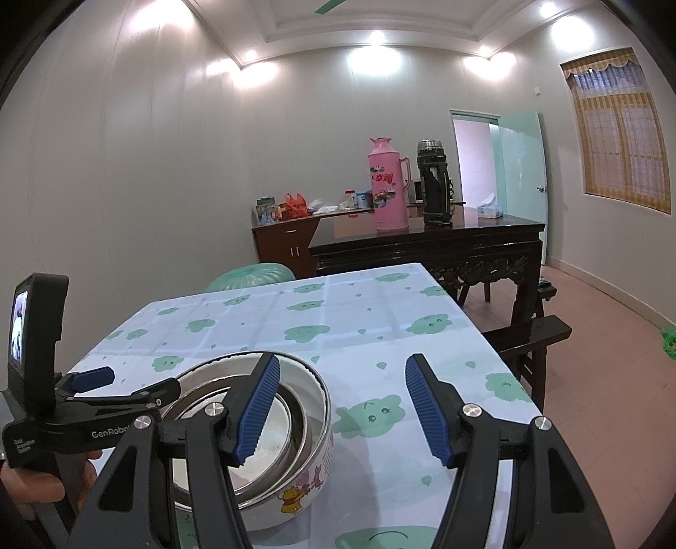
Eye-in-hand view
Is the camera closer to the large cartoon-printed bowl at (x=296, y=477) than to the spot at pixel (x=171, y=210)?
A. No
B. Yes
B
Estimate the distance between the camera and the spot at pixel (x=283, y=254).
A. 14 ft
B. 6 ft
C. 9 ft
C
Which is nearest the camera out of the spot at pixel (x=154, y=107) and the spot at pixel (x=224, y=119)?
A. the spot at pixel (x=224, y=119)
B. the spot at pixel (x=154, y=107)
B
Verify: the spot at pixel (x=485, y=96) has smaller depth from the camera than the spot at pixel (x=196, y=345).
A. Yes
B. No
B
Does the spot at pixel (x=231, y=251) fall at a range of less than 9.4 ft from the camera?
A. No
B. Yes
B
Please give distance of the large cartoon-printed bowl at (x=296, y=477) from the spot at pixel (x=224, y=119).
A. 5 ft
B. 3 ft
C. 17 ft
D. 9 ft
D
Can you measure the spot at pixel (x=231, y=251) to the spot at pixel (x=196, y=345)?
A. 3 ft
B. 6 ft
B
